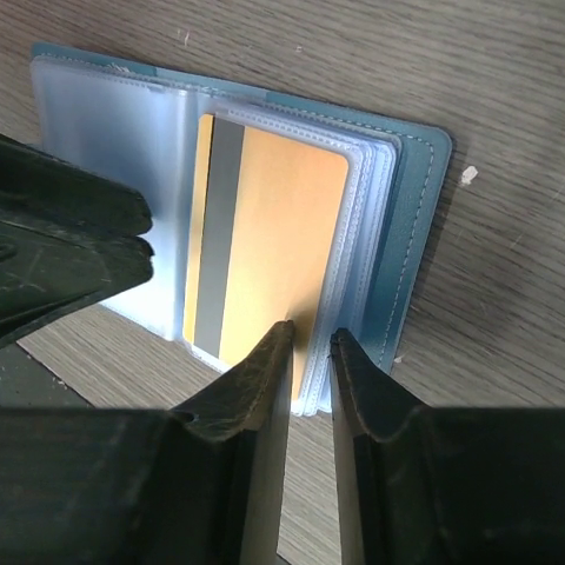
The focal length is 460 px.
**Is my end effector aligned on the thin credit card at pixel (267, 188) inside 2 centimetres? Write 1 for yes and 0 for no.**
0

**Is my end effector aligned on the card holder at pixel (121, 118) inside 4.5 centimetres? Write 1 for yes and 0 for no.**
0

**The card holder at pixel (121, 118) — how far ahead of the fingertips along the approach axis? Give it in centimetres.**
6.1 centimetres

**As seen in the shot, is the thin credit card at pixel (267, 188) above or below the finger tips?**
above

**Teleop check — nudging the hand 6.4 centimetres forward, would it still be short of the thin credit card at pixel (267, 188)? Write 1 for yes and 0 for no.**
0

